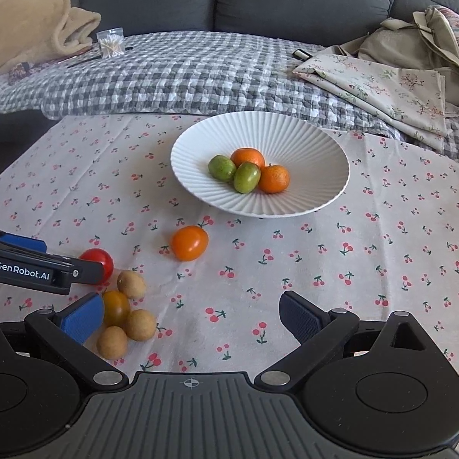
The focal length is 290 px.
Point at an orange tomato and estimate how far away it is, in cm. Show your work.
Location: (189, 243)
Edge pixels: (171, 251), (207, 235)
Span in pixels = sqrt((207 - 171)^2 + (251 - 235)^2) = 39 px
Real span ≈ 3.8 cm
Depth = focal length * real span / span in pixels = 290 * 3.8 / 39 = 28.3 cm
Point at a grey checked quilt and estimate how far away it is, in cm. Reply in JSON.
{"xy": [184, 72], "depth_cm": 48.4}
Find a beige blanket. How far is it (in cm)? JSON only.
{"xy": [0, 26], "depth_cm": 75.0}
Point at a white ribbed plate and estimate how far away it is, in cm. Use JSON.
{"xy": [311, 145], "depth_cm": 34.5}
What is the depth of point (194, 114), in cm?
47.1
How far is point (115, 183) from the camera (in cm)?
37.7
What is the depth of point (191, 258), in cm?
27.0
